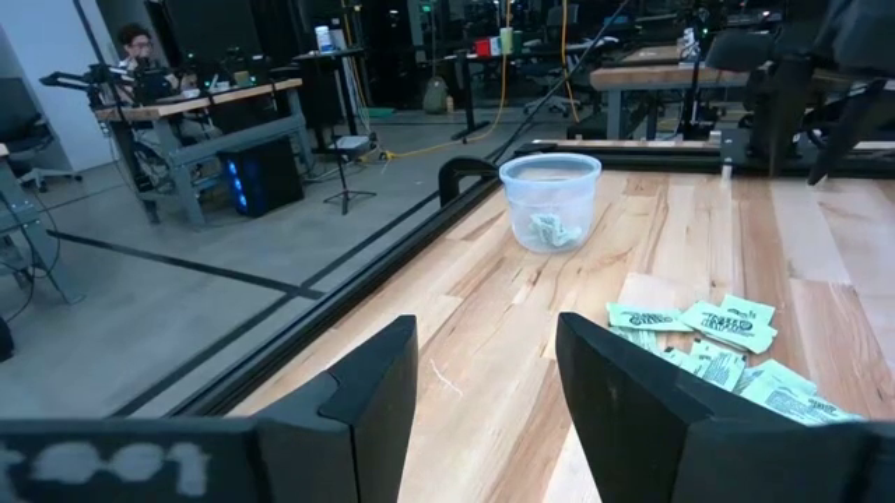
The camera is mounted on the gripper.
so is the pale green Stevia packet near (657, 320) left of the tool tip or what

no

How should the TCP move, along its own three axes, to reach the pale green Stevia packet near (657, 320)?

right: 15.2 cm / down: 11.3 cm / forward: 22.1 cm

